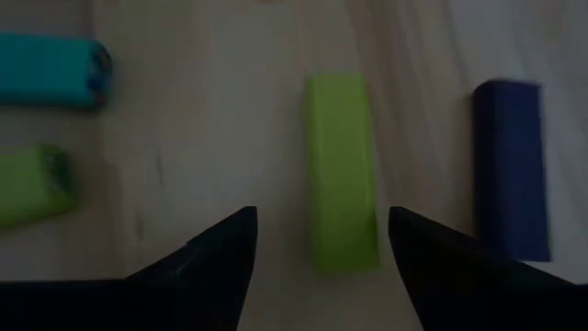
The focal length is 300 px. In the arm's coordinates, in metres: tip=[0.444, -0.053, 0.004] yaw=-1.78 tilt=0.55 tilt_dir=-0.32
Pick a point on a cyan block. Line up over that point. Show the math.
Cyan block: at (50, 69)
Where the gripper would land: (325, 217)
Gap right in the image: about -0.103 m
Gap up in the image: about 0.053 m
Image right, in the arm's axes = (cos(yaw), sin(yaw)) = (cos(-1.78), sin(-1.78)) = (-0.208, -0.978)
Image up, in the arm's axes = (-sin(yaw), cos(yaw)) = (0.978, -0.208)
Move = gap right * image right + gap up * image up = -0.103 * (-0.208, -0.978) + 0.053 * (0.978, -0.208) = (0.073, 0.090) m
New position = tip + move = (0.444, -0.053) + (0.073, 0.090) = (0.517, 0.037) m
Distance to move = sqrt(0.073^2 + 0.090^2) = 0.116 m
Lined up before the move (within 0.02 m)? 0.116 >= 0.02, so no
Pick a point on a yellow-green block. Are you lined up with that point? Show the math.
Yellow-green block: at (342, 171)
Where the gripper would land: (325, 217)
Gap right in the image: about 0.006 m
Gap up in the image: about 0.017 m
Image right, in the arm's axes = (cos(yaw), sin(yaw)) = (cos(-1.78), sin(-1.78)) = (-0.208, -0.978)
Image up, in the arm's axes = (-sin(yaw), cos(yaw)) = (0.978, -0.208)
Move = gap right * image right + gap up * image up = 0.006 * (-0.208, -0.978) + 0.017 * (0.978, -0.208) = (0.015, -0.009) m
New position = tip + move = (0.444, -0.053) + (0.015, -0.009) = (0.459, -0.062) m
Distance to move = sqrt(0.015^2 + (-0.009)^2) = 0.017 m
Lined up (within 0.02 m)? 0.017 < 0.02, so yes
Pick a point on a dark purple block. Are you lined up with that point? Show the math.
Dark purple block: at (510, 165)
Where the gripper would land: (325, 217)
Gap right in the image: about 0.077 m
Gap up in the image: about 0.022 m
Image right, in the arm's axes = (cos(yaw), sin(yaw)) = (cos(-1.78), sin(-1.78)) = (-0.208, -0.978)
Image up, in the arm's axes = (-sin(yaw), cos(yaw)) = (0.978, -0.208)
Move = gap right * image right + gap up * image up = 0.077 * (-0.208, -0.978) + 0.022 * (0.978, -0.208) = (0.005, -0.080) m
New position = tip + move = (0.444, -0.053) + (0.005, -0.080) = (0.449, -0.133) m
Distance to move = sqrt(0.005^2 + (-0.080)^2) = 0.080 m
Lined up (within 0.02 m)? 0.080 >= 0.02, so no
